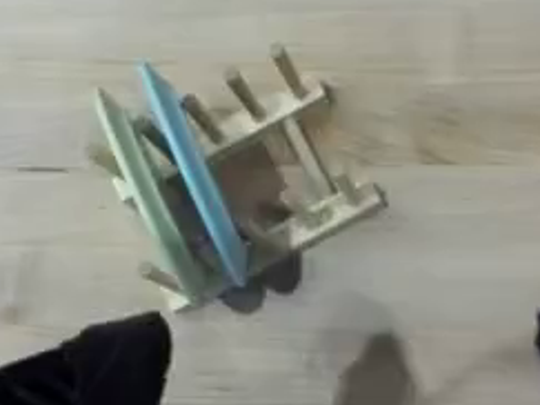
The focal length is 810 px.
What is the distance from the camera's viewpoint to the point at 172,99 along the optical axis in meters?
0.362

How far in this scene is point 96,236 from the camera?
47.0cm

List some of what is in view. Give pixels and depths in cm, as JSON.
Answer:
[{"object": "blue plate", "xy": [183, 161], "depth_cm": 33.9}, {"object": "dish rack", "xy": [261, 192], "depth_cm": 45.4}, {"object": "cream plate", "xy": [150, 188], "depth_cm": 34.9}]

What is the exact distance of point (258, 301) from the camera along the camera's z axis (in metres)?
0.441

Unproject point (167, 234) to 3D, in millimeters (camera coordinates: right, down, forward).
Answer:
(-43, 14, 350)

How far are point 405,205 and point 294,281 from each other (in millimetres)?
73

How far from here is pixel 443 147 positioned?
1.436 ft

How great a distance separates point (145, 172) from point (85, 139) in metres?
0.148

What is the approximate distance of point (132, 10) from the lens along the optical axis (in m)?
0.499

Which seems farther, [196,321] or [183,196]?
[196,321]

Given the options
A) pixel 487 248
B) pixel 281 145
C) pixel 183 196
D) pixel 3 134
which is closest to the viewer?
pixel 183 196

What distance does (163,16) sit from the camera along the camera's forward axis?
493 millimetres

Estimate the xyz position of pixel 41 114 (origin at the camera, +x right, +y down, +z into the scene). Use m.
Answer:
(-0.132, -0.050, 0.496)

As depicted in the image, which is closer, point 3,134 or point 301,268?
point 301,268

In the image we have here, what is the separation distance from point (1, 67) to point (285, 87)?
17.4 centimetres

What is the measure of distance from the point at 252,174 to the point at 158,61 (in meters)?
0.090

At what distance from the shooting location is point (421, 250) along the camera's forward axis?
0.427m

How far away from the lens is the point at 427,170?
0.437 metres
